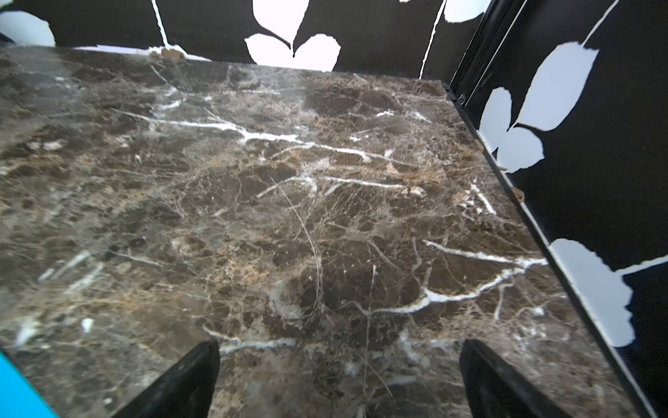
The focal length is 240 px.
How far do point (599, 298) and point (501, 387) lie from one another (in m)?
0.285

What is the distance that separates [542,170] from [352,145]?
0.247 meters

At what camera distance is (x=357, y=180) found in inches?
9.83

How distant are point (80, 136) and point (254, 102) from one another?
16.6 centimetres

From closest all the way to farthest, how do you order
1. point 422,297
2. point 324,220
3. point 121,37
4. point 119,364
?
point 119,364 → point 422,297 → point 324,220 → point 121,37

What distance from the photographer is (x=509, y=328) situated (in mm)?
187

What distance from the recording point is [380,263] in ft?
0.662

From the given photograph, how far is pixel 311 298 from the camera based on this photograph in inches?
6.98

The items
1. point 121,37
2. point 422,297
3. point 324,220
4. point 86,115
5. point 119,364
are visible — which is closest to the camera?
point 119,364

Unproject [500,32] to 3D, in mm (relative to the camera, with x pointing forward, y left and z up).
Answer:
(361, -245, 242)

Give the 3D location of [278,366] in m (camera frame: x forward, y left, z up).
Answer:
(0.151, 0.035, -0.092)

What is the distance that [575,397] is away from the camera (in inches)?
6.56

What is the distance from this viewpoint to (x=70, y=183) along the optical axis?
0.655ft

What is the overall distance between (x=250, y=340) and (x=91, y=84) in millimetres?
317

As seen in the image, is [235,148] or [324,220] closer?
[324,220]

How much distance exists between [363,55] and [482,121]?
0.698 feet

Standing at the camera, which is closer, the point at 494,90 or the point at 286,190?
the point at 286,190

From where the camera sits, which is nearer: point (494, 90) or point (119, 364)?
point (119, 364)

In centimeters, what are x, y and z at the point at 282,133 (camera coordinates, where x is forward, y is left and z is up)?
(27.3, 5.7, 7.8)

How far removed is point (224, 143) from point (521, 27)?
0.419 meters

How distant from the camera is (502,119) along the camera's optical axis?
1.182 ft

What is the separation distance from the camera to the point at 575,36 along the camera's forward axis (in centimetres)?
28.2

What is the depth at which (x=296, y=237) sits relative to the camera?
20.3 centimetres
